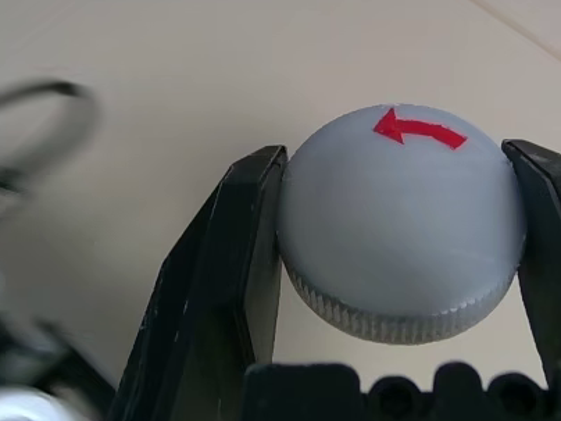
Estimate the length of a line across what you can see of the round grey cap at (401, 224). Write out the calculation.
Real span ≈ 4.8 cm
Edge pixels: (279, 224), (524, 224)
Apparent span = 524 − 279 = 245 px
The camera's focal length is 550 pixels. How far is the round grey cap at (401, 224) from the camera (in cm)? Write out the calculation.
Distance = focal length × real span ÷ apparent span = 550 × 4.8 ÷ 245 = 10.8 cm
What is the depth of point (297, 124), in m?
0.429
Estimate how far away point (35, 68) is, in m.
0.465
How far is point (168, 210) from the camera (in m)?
0.371
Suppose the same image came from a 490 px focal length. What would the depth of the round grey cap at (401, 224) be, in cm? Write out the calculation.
Distance = focal length × real span ÷ apparent span = 490 × 4.8 ÷ 245 = 9.6 cm
